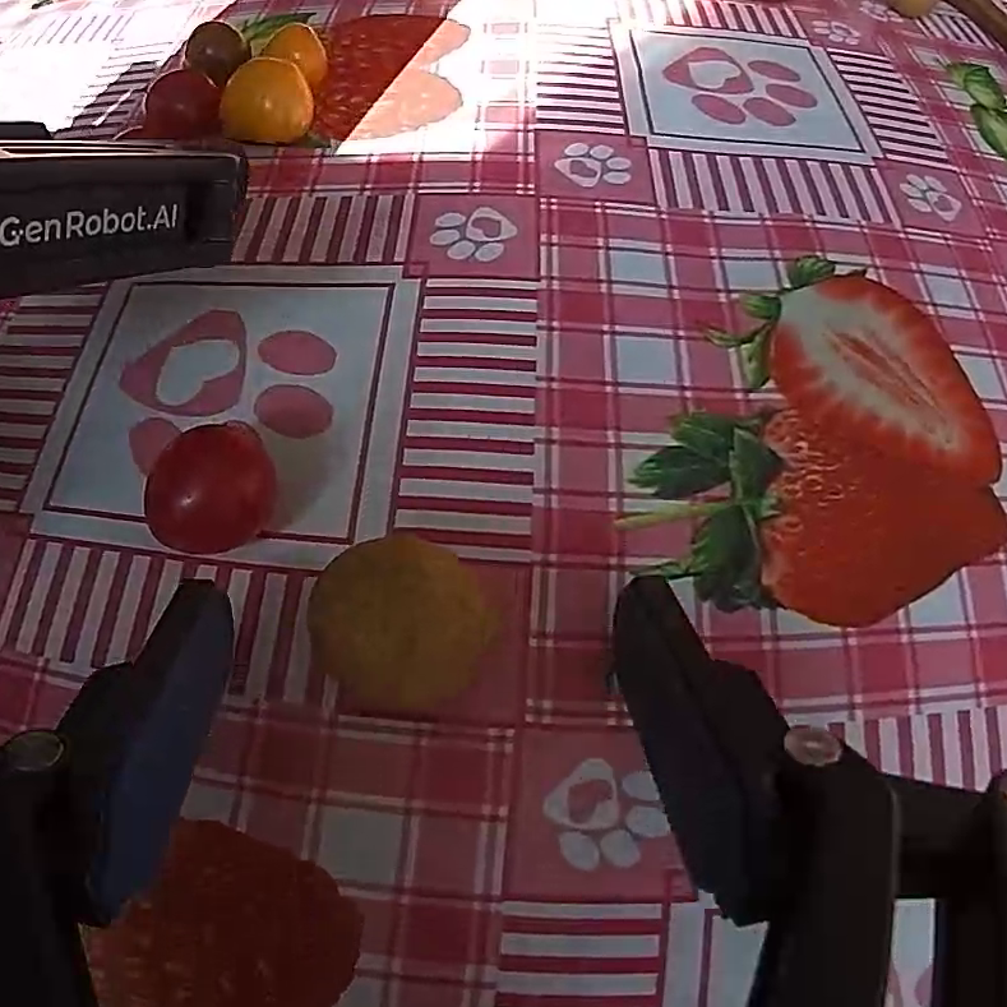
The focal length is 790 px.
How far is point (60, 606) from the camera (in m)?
0.13
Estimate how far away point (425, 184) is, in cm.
18.9
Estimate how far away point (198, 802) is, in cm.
11.0
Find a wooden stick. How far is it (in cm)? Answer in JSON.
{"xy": [988, 5], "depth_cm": 23.4}
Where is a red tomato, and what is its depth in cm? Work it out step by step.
Pixel: (208, 495)
Endpoints: (210, 425), (210, 553)
Size in the image = 553 - 425 = 128 px
True size ≈ 2.2 cm
Distance from the camera = focal length * true size / size in the image = 790 * 2.2 / 128 = 13.6 cm
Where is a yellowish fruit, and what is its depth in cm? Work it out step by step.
Pixel: (400, 617)
Endpoints: (319, 664), (479, 584)
Size in the image = sqrt((479 - 319)^2 + (664 - 584)^2) = 179 px
True size ≈ 2.7 cm
Distance from the camera = focal length * true size / size in the image = 790 * 2.7 / 179 = 11.9 cm
